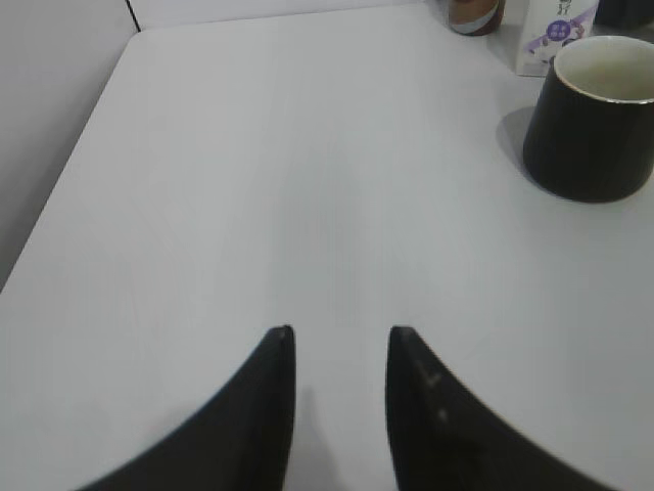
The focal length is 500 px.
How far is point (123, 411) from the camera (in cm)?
29.6
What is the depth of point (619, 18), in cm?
49.1
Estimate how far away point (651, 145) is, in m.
0.34
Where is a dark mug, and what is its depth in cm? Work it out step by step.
Pixel: (589, 142)
Opposite edges: (588, 38), (588, 201)
Apparent size = 201 - 38 = 163 px
True size ≈ 11.7 cm
Distance from the camera = focal length * true size / apparent size = 500 * 11.7 / 163 = 35.9 cm
